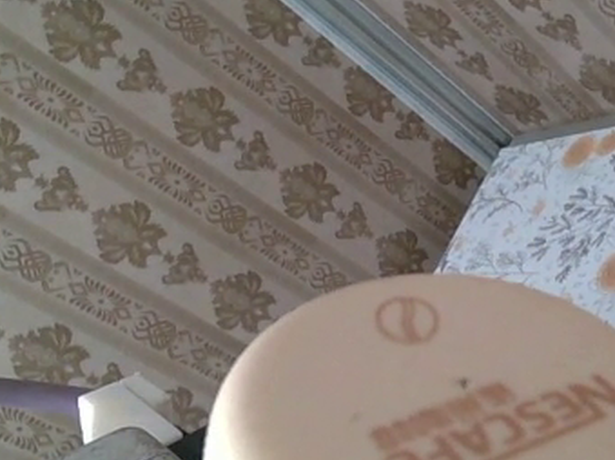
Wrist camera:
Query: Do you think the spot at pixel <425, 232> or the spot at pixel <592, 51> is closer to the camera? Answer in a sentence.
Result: The spot at pixel <592, 51> sits closer.
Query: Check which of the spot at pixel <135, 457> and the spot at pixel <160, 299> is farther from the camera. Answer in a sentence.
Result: The spot at pixel <160, 299> is further.
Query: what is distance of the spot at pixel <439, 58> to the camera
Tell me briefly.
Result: About 798mm.
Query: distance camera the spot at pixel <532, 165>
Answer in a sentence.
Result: I'd estimate 731mm.
